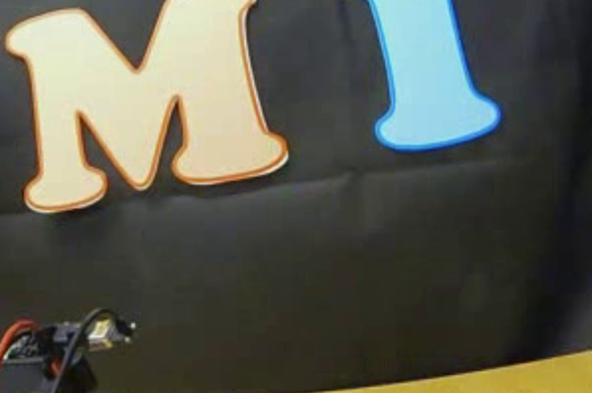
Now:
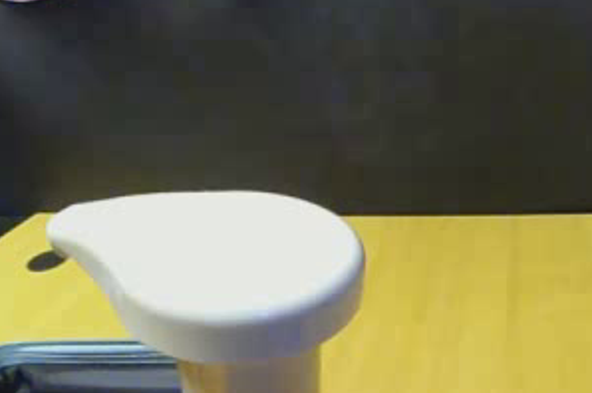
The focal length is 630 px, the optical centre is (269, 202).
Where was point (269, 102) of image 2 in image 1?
[77, 316]
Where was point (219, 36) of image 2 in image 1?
[40, 267]
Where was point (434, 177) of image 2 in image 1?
[205, 371]
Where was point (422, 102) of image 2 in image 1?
[190, 315]
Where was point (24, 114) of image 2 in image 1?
out of view
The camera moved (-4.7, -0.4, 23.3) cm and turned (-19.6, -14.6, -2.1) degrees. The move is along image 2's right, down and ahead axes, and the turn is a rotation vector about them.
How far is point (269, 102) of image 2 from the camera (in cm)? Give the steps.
In image 1: (77, 316)
Lens distortion: too large to triangulate
Estimated depth ≈ 70.0 cm
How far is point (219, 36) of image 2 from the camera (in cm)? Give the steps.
In image 1: (40, 267)
Lens distortion: too large to triangulate
Estimated depth ≈ 67.9 cm
